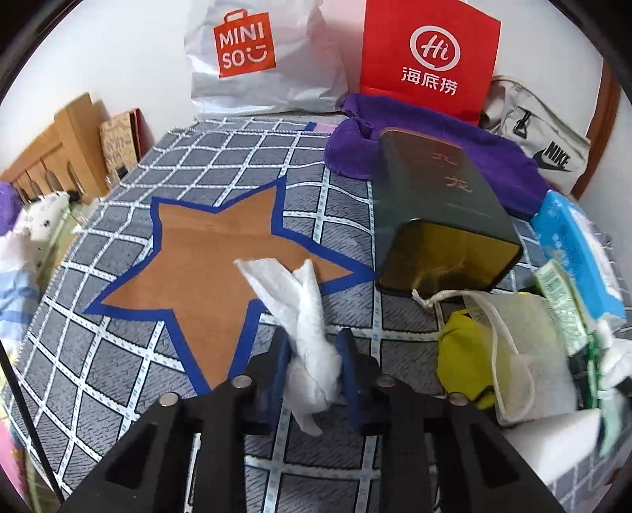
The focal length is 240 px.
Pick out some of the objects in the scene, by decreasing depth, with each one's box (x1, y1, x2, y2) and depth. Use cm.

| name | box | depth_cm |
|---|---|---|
| purple towel | [324, 93, 550, 217] | 19.4 |
| brown star shape | [86, 180, 372, 393] | 14.3 |

